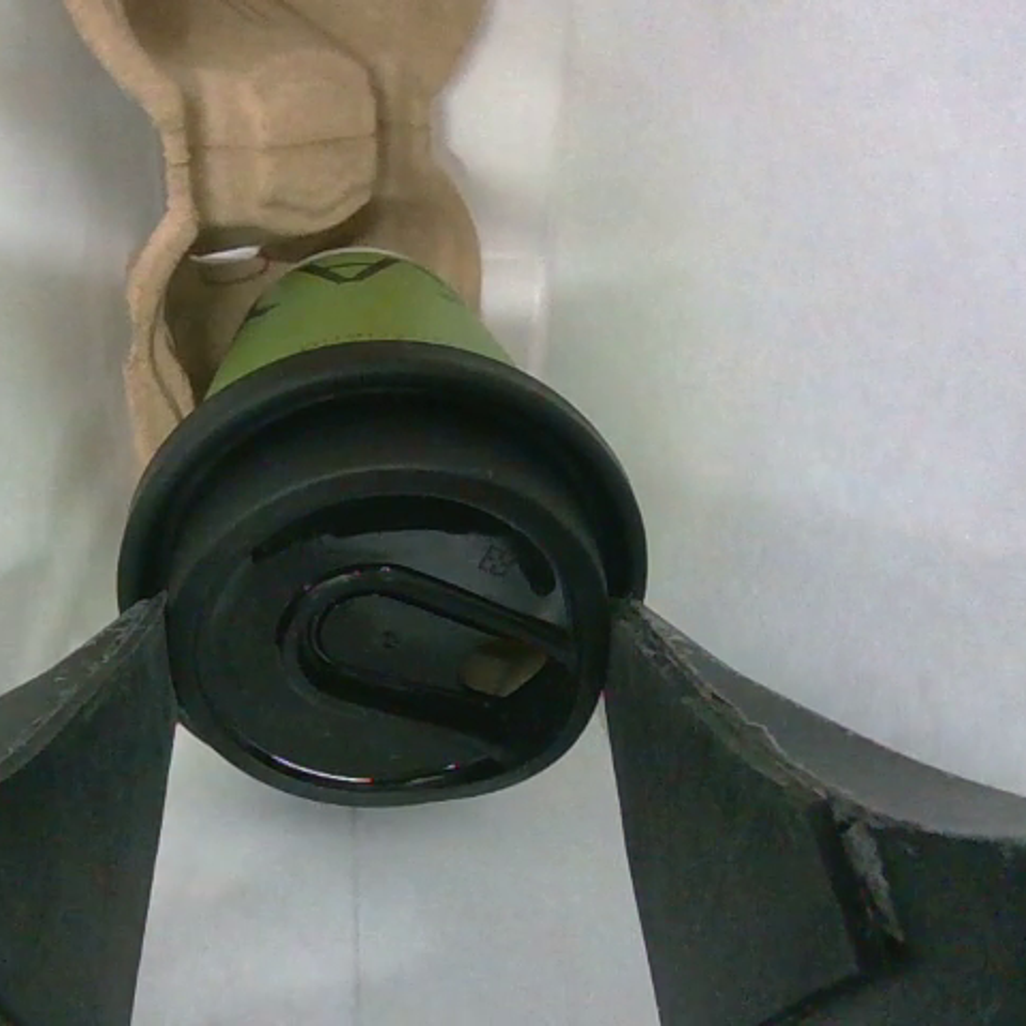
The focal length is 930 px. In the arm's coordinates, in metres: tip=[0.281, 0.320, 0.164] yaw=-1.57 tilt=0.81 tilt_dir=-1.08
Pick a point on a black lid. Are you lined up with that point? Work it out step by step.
Black lid: at (385, 524)
Going straight down, the gripper lands at: (393, 619)
Gap right in the picture ≈ -0.005 m
Gap up in the picture ≈ 0.022 m
Picture right, in the arm's axes = (cos(yaw), sin(yaw)) = (cos(-1.57), sin(-1.57)) = (0.001, -1.000)
Picture up, in the arm's axes = (-sin(yaw), cos(yaw)) = (1.000, 0.001)
Move = gap right × picture right + gap up × picture up = -0.005 × (0.001, -1.000) + 0.022 × (1.000, 0.001) = (0.022, 0.005) m
Goal = tip + move = (0.281, 0.320) + (0.022, 0.005) = (0.303, 0.325) m
Distance to move = √(0.022² + 0.005²) = 0.023 m
Lined up (within 0.02 m)? 0.023 ≥ 0.02, so no
